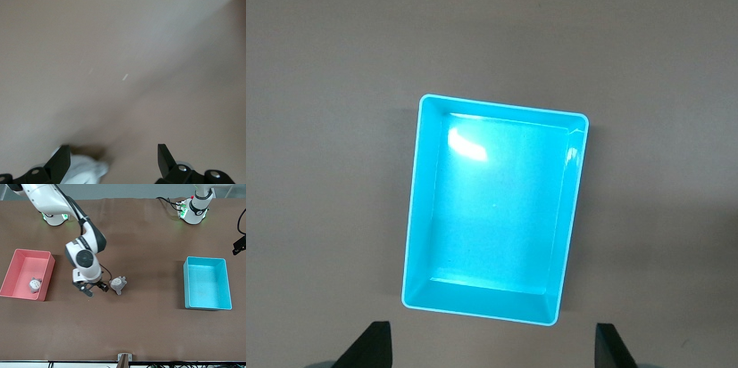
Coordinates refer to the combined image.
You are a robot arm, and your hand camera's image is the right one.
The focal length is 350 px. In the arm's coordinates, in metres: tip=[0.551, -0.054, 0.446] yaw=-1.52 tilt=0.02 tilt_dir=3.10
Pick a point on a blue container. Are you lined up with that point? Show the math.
Blue container: at (495, 210)
Going straight down, the gripper lands at: (510, 221)
Offset right in the picture ≈ -0.024 m
Offset up in the picture ≈ 0.021 m
Picture right, in the arm's axes = (cos(yaw), sin(yaw)) = (cos(-1.52), sin(-1.52)) = (0.051, -0.999)
Picture up, in the arm's axes = (-sin(yaw), cos(yaw)) = (0.999, 0.051)
Move = offset right × picture right + offset up × picture up = -0.024 × (0.051, -0.999) + 0.021 × (0.999, 0.051) = (0.020, 0.025) m
New position = tip + move = (0.551, -0.054) + (0.020, 0.025) = (0.571, -0.029) m
Length of the move = √(0.020² + 0.025²) = 0.032 m
Lined up (within 0.02 m)? 0.032 ≥ 0.02, so no
